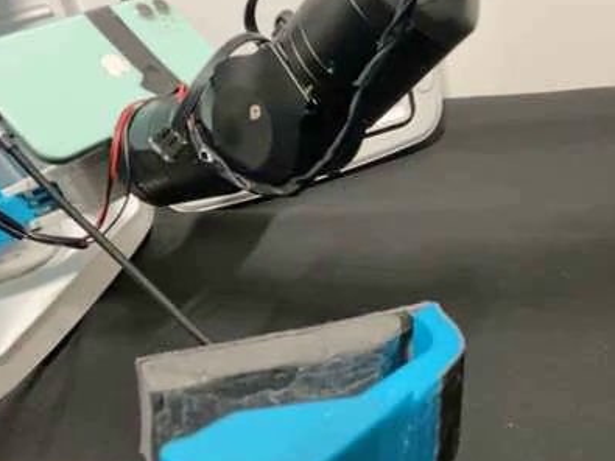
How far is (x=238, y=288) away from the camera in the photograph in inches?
18.64

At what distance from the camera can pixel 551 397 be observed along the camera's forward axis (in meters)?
0.314

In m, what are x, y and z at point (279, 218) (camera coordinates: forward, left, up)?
(0.562, 0.022, 0.009)

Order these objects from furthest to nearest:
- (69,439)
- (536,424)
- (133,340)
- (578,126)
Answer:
(578,126) → (133,340) → (69,439) → (536,424)

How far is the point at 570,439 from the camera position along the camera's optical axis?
0.290 metres

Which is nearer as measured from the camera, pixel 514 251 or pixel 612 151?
pixel 514 251

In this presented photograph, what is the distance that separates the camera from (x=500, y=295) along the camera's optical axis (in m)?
0.397

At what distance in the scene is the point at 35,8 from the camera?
1.740ft

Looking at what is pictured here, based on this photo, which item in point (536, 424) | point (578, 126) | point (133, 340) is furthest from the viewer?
point (578, 126)

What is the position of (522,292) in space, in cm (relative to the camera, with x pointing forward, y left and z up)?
(39.3, -12.3, -3.5)

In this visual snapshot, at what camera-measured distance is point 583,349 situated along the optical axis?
0.339 m

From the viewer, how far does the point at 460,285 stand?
41.5 cm

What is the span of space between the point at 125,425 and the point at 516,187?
321mm

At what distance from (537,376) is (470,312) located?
6.6 cm

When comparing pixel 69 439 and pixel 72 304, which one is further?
pixel 72 304

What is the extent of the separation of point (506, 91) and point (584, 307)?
1.267ft

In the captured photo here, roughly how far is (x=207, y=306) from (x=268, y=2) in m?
0.261

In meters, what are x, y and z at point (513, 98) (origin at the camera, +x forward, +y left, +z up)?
(0.693, -0.205, 0.131)

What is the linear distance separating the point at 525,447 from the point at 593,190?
0.824 ft

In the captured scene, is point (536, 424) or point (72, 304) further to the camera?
point (72, 304)

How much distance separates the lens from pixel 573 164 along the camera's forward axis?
528 millimetres

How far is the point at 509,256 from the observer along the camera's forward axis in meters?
0.432
